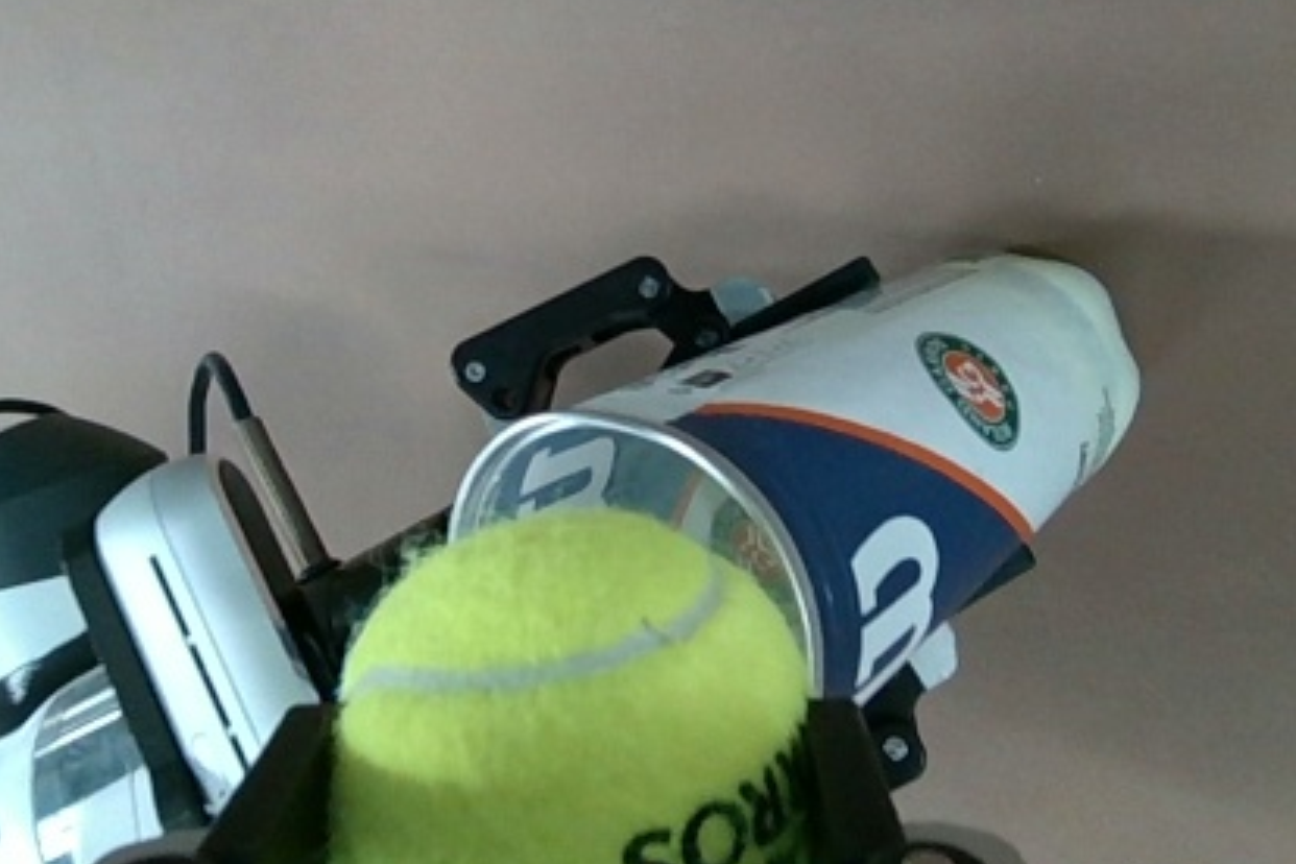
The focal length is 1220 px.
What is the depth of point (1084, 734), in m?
0.408
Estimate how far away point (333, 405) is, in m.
0.597
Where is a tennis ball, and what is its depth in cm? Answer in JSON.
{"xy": [571, 784], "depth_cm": 12.9}
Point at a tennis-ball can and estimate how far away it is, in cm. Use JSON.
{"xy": [871, 449], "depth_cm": 22.3}
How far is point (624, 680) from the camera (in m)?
0.136
